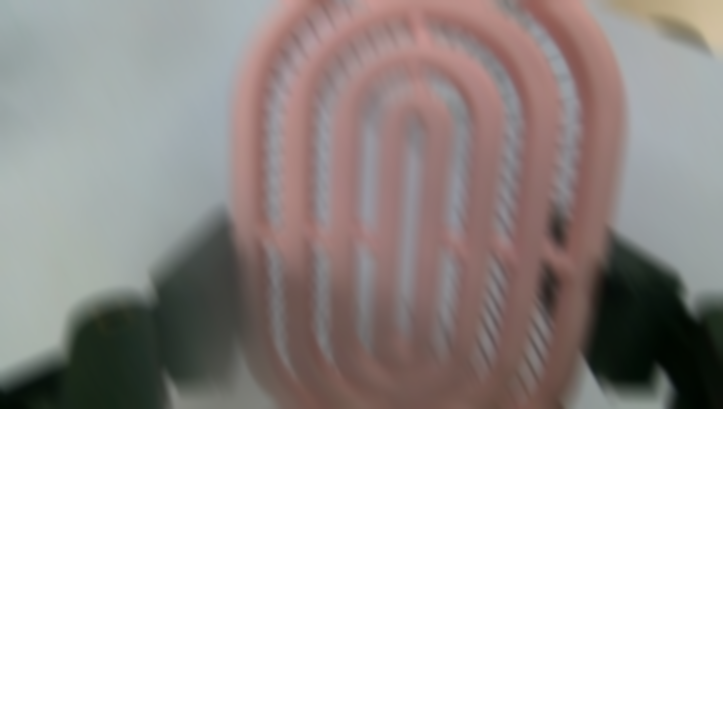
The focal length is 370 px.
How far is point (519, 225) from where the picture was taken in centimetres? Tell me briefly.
The camera is separated from point (519, 225) by 7.3 cm.
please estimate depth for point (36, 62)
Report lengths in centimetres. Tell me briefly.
In camera coordinates, point (36, 62) has a depth of 31.2 cm.
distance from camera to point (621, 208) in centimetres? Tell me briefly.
Point (621, 208) has a depth from the camera of 21.3 cm.
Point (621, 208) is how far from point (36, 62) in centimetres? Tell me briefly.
The Euclidean distance from point (36, 62) to point (621, 208) measures 45.4 cm.
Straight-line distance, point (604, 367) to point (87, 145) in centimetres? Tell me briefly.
Point (604, 367) and point (87, 145) sit about 32.5 cm from each other.
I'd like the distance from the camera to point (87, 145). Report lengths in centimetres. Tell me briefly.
Seen from the camera, point (87, 145) lies at a depth of 26.9 cm.
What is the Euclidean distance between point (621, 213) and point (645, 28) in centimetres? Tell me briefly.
The segment joining point (621, 213) and point (645, 28) has a length of 15.8 cm.
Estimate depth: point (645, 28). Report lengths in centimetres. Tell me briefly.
Point (645, 28) has a depth from the camera of 27.0 cm.
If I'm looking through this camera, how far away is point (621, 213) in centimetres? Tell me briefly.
Point (621, 213) lies at roughly 21.1 cm from the camera.
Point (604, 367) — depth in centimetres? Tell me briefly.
Point (604, 367) sits 7.2 cm from the camera.
